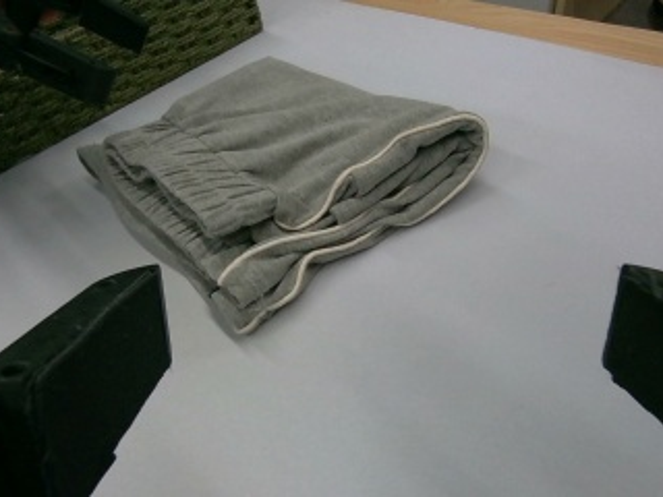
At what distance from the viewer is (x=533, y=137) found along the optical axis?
0.29m

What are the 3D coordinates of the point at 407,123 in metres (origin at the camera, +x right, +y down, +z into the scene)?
(0.046, -0.076, 0.271)

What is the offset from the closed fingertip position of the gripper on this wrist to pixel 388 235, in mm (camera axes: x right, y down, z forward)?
(21, -14, 147)

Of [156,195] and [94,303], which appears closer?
[94,303]

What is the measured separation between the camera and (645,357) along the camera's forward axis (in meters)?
0.08

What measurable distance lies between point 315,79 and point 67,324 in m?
0.32

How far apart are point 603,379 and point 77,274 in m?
0.29

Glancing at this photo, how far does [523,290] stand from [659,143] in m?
0.14

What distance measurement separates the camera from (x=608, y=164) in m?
0.27

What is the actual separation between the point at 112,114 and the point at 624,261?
0.42m

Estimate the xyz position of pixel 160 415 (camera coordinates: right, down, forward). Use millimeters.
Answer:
(-79, 78, 211)

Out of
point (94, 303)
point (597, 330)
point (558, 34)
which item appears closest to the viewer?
point (94, 303)

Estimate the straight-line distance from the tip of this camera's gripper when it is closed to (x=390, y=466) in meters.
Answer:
0.10

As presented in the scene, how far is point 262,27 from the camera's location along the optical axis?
19.08 inches

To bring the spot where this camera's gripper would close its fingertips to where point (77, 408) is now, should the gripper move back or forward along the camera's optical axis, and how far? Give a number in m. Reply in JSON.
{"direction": "back", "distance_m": 0.047}

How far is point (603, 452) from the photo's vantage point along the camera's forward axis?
0.17 m

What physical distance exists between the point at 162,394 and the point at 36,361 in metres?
0.17

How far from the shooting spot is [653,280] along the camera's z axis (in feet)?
0.25

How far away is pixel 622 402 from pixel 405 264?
115mm

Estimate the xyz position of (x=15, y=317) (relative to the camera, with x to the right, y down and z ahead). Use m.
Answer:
(-0.187, 0.041, 0.269)

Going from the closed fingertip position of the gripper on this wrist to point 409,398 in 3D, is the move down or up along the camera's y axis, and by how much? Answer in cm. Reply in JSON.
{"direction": "down", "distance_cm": 5.9}

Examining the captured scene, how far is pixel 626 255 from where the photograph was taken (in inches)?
8.70

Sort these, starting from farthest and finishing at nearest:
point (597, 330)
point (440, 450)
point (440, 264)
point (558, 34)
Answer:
point (558, 34) > point (440, 264) > point (597, 330) > point (440, 450)

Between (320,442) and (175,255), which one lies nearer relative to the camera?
(320,442)

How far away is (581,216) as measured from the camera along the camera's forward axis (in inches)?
9.56

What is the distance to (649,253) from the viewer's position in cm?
21.9

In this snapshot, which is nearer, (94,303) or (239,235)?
(94,303)
